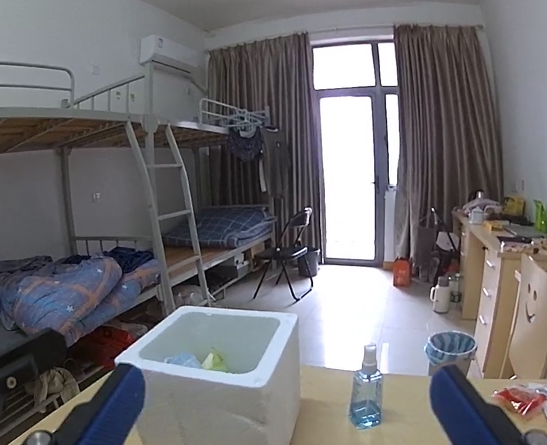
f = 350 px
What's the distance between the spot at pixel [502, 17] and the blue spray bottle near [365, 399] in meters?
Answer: I'd say 3.4 m.
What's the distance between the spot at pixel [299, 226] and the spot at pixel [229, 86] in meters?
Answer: I'd say 2.2 m.
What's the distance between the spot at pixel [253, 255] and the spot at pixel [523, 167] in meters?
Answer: I'd say 2.7 m.
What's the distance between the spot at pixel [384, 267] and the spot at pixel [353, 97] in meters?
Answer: I'd say 2.0 m.
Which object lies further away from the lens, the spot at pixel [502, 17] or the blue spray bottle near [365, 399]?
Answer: Farther: the spot at pixel [502, 17]
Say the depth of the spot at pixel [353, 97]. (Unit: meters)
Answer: 3.7 m, roughly.
